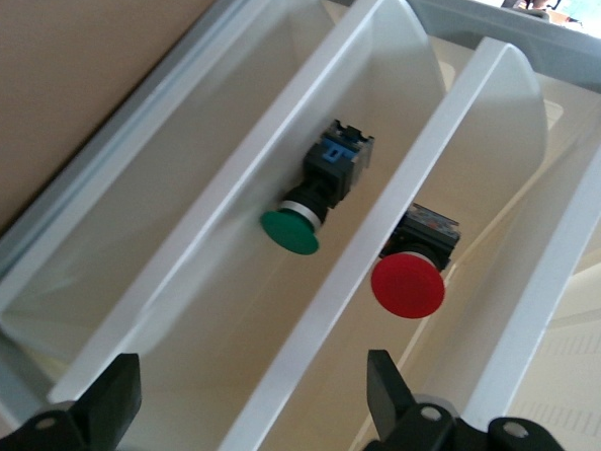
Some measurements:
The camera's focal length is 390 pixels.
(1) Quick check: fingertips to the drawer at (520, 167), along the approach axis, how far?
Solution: The drawer at (520, 167) is 7.6 centimeters ahead.
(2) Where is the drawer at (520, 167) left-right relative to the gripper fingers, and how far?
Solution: My estimate is 15.4 centimeters to the right.
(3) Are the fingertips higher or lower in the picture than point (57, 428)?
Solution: In the picture, the fingertips appear higher than point (57, 428).
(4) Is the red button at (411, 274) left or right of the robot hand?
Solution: Pretty sure it's right.
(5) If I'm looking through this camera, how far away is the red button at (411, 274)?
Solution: The camera is 20.2 centimeters from the red button at (411, 274).
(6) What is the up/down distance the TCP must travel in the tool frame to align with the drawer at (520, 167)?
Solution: Looks like 8.2 centimeters up.
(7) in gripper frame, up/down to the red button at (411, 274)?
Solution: Moving 2.7 centimeters up aligns it.
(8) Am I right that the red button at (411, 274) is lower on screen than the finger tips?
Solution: No.
